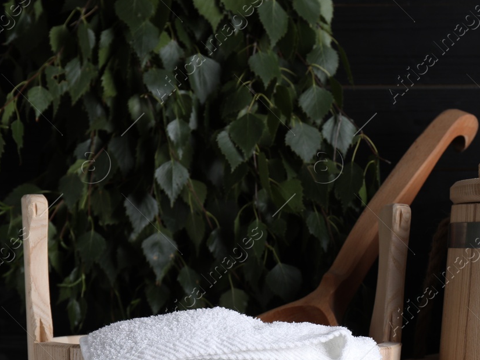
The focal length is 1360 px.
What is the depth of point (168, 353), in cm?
93.8
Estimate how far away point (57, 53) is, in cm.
112.6
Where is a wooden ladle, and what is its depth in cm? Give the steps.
Location: (369, 223)
Endpoints: (295, 321), (462, 111)
Size in the image = sqrt((462 - 295)^2 + (321 - 111)^2) = 268 px
Real size: about 22.6 cm
Depth = focal length * real size / size in the image = 1360 * 22.6 / 268 = 114.7 cm
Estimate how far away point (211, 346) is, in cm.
94.3
